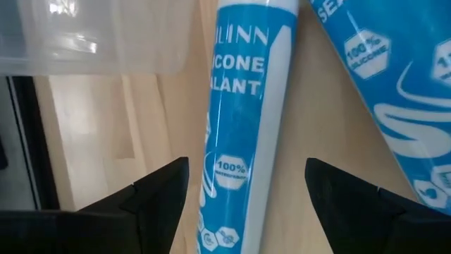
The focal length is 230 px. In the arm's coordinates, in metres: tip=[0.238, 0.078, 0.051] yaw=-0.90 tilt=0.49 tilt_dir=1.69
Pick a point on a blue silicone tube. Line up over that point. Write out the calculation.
Blue silicone tube: pixel (242, 106)
Where the gripper would land: (281, 145)
Offset right in the picture ≈ -0.011 m
Offset up in the picture ≈ 0.030 m
Picture right, in the arm's axes = (cos(yaw), sin(yaw)) = (cos(-0.90), sin(-0.90)) = (0.622, -0.783)
Picture up, in the arm's axes = (-sin(yaw), cos(yaw)) = (0.783, 0.622)
Move = offset right · picture right + offset up · picture up = -0.011 · (0.622, -0.783) + 0.030 · (0.783, 0.622) = (0.017, 0.027) m
New position = tip + move = (0.238, 0.078) + (0.017, 0.027) = (0.255, 0.105) m
Distance to move = √(0.017² + 0.027²) = 0.032 m
Lined up before moving (within 0.02 m)? 0.032 ≥ 0.02, so no
